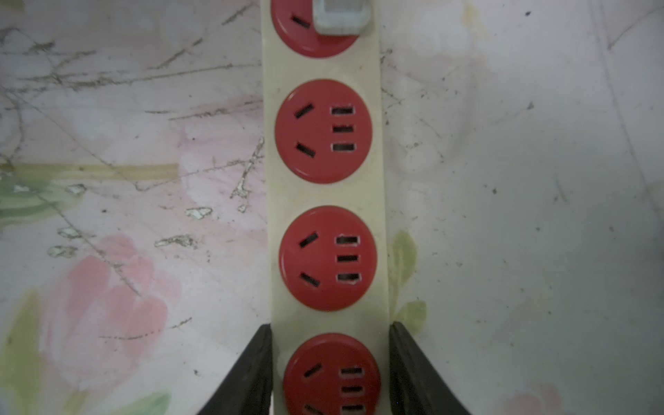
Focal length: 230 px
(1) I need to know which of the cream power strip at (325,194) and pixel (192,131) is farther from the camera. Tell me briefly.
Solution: I think pixel (192,131).
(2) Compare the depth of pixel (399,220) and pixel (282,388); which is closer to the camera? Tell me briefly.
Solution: It's pixel (282,388).
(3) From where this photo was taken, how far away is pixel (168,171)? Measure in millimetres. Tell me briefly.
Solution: I'd estimate 118 millimeters.
